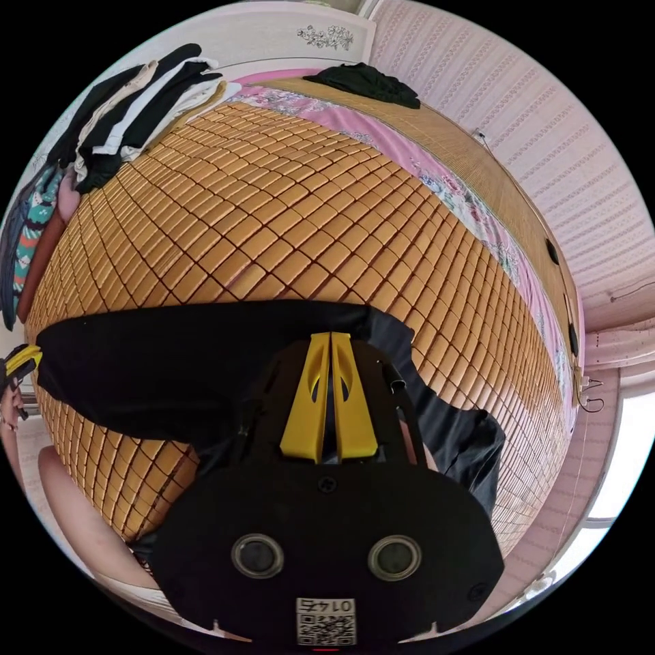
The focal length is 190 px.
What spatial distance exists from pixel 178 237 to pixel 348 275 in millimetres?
189

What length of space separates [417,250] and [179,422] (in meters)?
0.32

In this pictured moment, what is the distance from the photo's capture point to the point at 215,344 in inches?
5.79

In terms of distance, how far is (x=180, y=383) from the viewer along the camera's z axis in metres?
0.14

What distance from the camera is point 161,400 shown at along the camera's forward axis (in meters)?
0.13

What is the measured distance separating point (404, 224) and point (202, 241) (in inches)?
9.44

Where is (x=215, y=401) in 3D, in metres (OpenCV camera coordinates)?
(-0.095, 0.057, 0.140)

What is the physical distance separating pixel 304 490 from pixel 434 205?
1.195 ft

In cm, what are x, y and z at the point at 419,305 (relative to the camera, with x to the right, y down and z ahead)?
(10.2, -3.2, 20.0)

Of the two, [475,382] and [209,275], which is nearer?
[209,275]

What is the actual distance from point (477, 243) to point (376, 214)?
0.666 ft

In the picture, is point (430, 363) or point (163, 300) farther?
point (430, 363)

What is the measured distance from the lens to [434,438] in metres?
0.17

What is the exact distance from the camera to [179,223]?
155 mm

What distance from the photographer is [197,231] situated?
15.7cm

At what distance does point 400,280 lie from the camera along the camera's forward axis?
198 mm

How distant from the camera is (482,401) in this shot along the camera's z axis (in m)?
0.20

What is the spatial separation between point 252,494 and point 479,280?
1.120 feet

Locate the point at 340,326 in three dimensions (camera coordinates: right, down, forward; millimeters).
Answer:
(11, -6, 171)

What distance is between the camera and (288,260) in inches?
6.74

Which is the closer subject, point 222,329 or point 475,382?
point 222,329
